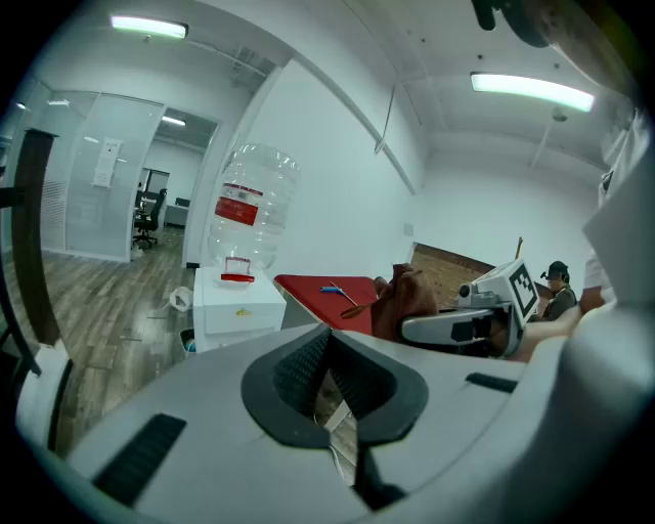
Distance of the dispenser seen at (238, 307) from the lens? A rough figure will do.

0.4 m

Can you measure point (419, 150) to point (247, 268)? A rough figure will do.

2.6 m

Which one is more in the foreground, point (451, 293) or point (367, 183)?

Point (367, 183)

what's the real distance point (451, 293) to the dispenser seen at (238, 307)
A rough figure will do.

2.6 m

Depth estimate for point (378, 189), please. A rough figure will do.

1.5 m

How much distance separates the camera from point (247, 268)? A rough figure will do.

0.5 m

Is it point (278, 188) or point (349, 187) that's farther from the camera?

Point (349, 187)

